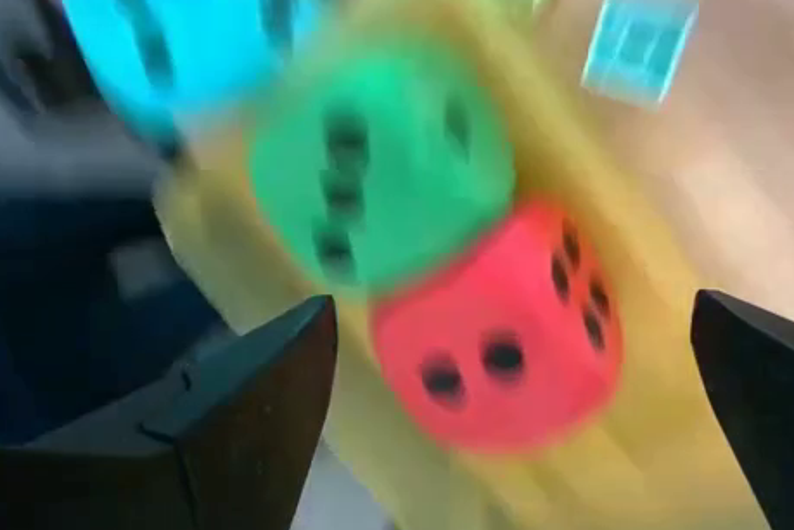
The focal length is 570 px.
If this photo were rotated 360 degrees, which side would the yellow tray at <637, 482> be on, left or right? Right.
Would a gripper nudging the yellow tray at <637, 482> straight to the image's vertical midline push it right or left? Left.
